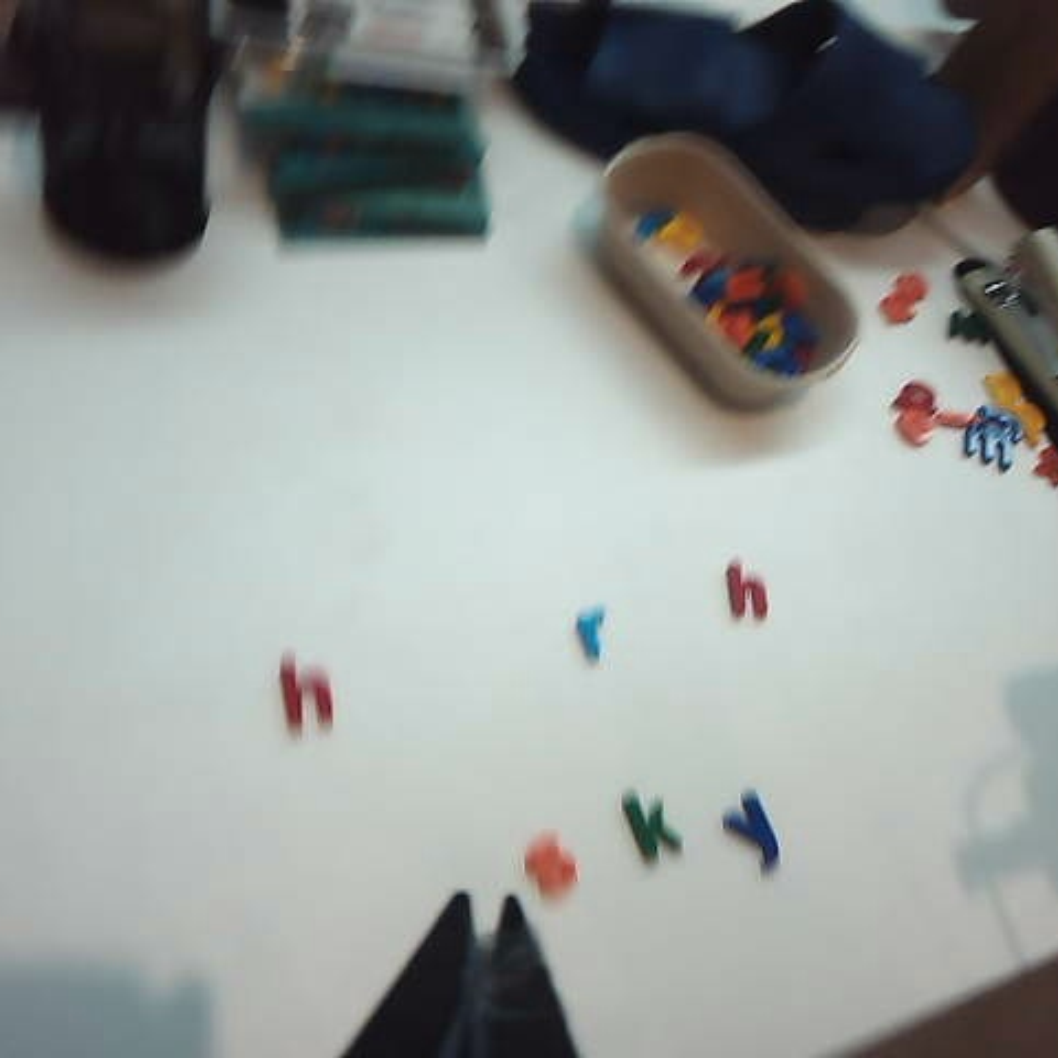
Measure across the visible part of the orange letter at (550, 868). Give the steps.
Real size ≈ 3.0 cm
Edge pixels: (529, 842), (570, 893)
Apparent size = √((570 - 529)² + (893 - 842)²) = 65 px
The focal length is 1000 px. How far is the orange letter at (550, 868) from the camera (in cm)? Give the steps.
Distance = focal length · real size / apparent size = 1000 · 3.0 / 65 = 46.2 cm
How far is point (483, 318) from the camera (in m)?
0.600
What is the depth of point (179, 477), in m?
0.499
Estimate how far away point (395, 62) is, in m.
0.576
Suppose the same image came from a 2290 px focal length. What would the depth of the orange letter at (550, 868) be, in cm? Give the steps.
Distance = focal length · real size / apparent size = 2290 · 3.0 / 65 = 105.7 cm
